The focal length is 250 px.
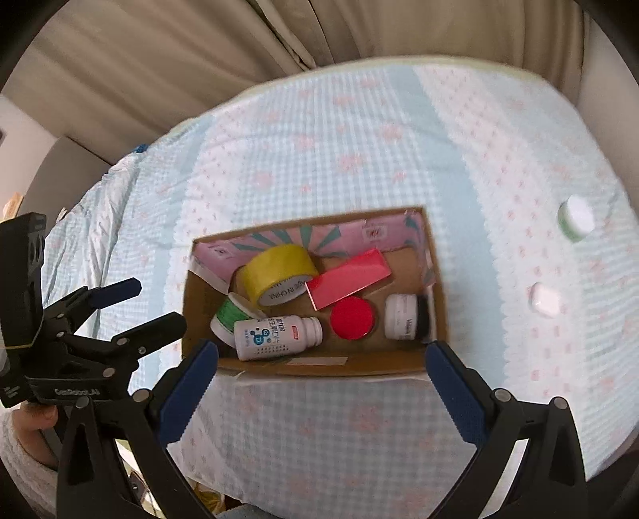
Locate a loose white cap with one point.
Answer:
(545, 300)

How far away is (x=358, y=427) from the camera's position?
267 mm

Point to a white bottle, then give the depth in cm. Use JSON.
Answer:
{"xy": [276, 336], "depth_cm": 27.0}

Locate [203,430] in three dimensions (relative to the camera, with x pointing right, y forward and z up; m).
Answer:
(-0.205, 0.318, -0.282)

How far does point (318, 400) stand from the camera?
293mm

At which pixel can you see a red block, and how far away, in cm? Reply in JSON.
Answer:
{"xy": [347, 281], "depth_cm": 29.4}

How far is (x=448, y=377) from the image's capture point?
0.080 m

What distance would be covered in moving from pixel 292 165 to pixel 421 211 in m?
0.282

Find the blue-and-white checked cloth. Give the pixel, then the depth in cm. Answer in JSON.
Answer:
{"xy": [359, 139], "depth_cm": 40.2}

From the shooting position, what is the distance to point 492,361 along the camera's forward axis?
24.2cm

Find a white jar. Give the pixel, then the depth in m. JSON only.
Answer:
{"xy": [405, 317], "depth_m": 0.252}

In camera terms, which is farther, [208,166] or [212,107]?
[212,107]

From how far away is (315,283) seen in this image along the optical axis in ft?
1.014

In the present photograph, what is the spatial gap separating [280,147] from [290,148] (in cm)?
2.8

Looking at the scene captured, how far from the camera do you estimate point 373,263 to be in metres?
0.290

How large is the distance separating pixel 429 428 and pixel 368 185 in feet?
1.201

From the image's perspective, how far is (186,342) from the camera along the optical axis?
10.90 inches

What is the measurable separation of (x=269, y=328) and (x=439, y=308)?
0.603 ft

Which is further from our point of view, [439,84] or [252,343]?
[439,84]

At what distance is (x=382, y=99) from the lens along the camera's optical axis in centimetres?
41.6

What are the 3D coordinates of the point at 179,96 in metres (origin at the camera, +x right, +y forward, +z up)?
(-0.504, 0.592, 0.609)

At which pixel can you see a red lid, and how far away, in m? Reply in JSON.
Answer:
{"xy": [352, 318], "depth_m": 0.282}

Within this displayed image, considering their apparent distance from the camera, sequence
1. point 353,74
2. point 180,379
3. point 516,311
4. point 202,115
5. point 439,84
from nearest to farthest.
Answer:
point 180,379 < point 516,311 < point 439,84 < point 353,74 < point 202,115
